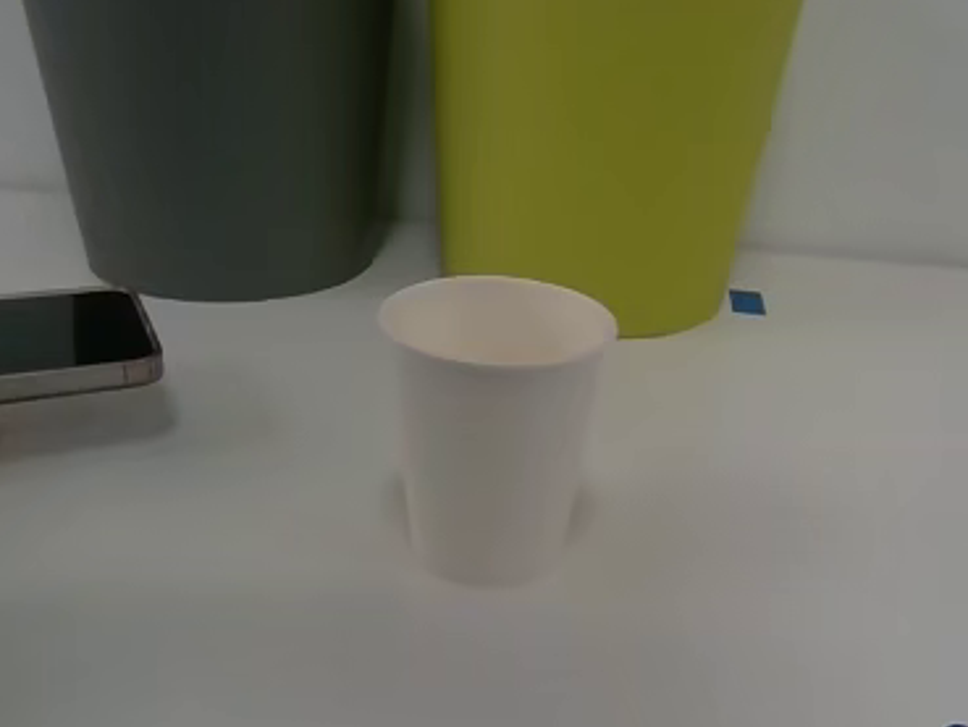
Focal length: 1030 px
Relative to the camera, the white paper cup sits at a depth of 290 mm.
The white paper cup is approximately 57 mm in width.
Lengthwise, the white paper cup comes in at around 101 mm.
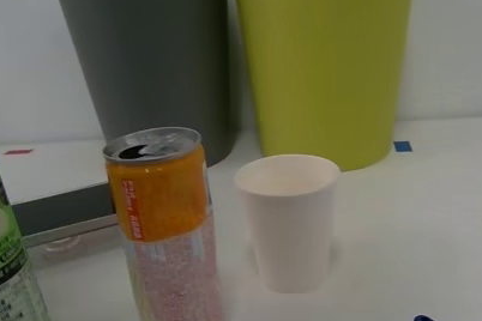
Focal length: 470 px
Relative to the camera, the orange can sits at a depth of 246 mm.
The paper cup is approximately 57 mm in width.
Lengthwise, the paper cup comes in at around 101 mm.
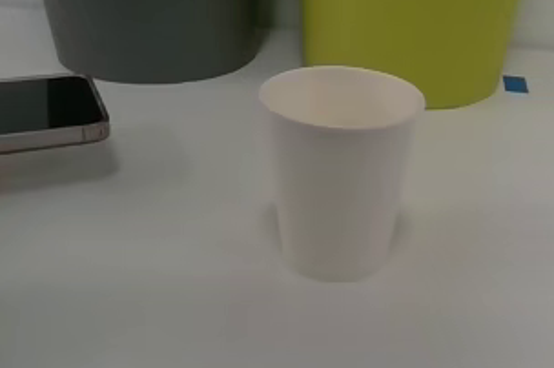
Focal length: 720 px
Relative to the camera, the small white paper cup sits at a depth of 291 mm.
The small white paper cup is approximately 57 mm in width.
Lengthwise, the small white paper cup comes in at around 101 mm.
